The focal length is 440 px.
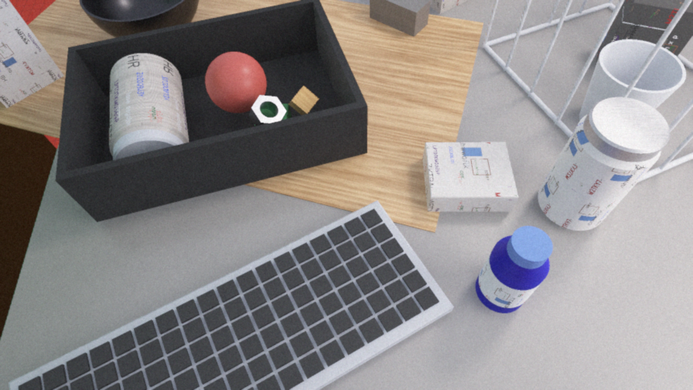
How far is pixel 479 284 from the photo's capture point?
39.5 centimetres

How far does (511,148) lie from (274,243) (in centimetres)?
28.7

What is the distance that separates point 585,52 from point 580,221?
0.291 m

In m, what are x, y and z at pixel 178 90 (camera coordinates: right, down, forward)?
(-0.191, -0.119, 0.495)

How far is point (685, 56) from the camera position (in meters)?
0.575

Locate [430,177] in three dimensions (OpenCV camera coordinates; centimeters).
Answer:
(8.5, -1.8, 44.4)

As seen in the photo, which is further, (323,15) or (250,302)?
(323,15)

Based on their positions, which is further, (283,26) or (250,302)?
(283,26)

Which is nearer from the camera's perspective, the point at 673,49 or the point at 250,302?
the point at 250,302

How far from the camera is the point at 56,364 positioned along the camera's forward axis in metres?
0.368

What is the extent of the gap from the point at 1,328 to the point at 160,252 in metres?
0.449

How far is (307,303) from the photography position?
390 mm

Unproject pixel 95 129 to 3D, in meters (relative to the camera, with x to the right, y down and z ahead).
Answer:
(-0.287, -0.075, 0.500)

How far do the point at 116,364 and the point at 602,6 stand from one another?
2.444 feet

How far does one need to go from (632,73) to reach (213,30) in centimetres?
49.0

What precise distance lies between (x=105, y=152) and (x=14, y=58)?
0.573 feet

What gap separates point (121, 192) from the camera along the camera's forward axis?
17.15 inches

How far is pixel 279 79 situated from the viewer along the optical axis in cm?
57.0

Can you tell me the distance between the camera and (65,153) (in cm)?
41.7

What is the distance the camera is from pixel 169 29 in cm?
51.9

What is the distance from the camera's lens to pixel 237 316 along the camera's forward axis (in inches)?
15.06
